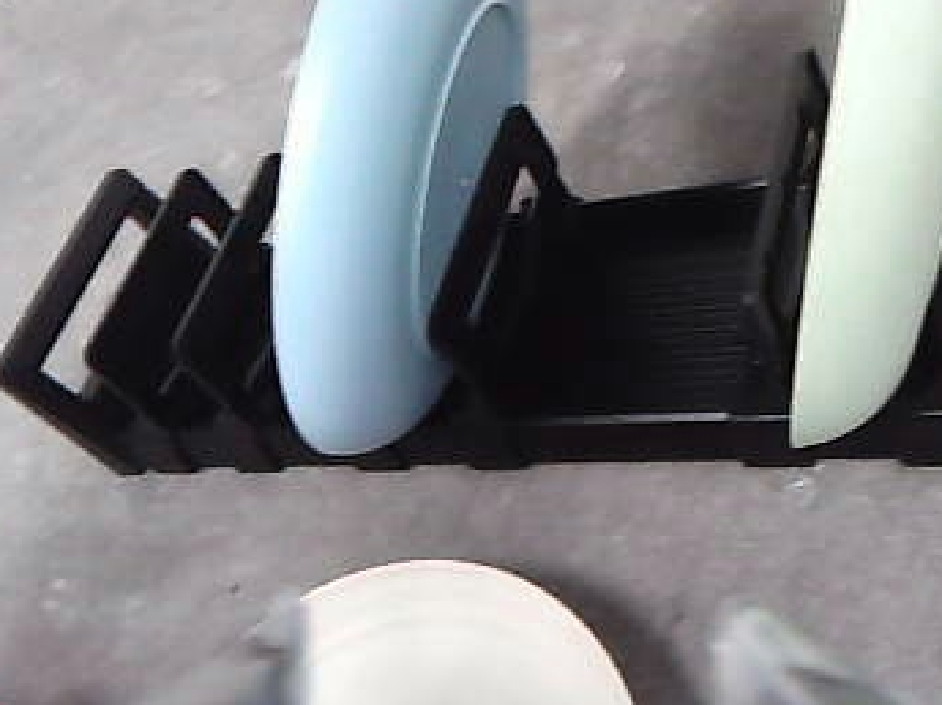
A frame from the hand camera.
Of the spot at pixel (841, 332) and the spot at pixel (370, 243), the spot at pixel (370, 243) is higher.
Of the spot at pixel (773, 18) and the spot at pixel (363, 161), the spot at pixel (773, 18) is lower.
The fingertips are 21.7 cm off the table.
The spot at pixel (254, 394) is 2.5 cm above the table.
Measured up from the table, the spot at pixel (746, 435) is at 1.5 cm.
